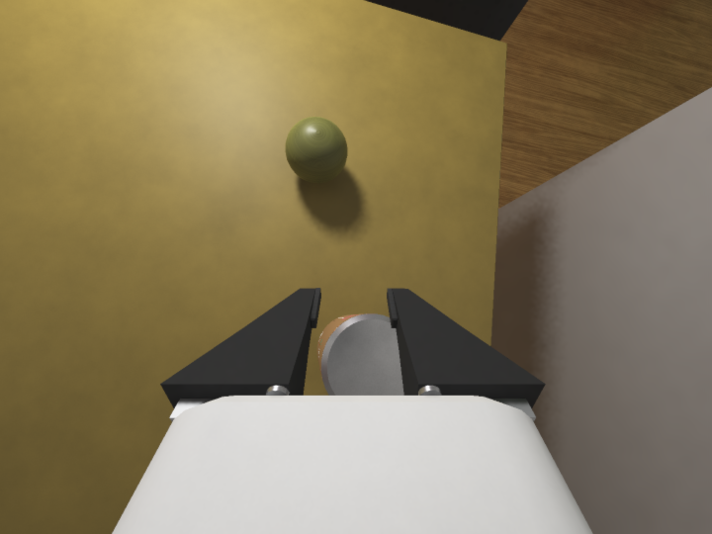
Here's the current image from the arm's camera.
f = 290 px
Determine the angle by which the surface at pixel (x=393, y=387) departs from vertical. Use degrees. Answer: 90 deg
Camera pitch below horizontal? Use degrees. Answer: 77 deg
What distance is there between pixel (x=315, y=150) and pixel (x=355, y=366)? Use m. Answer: 0.203 m
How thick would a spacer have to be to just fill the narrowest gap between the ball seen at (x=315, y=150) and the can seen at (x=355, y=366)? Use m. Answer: 0.145 m
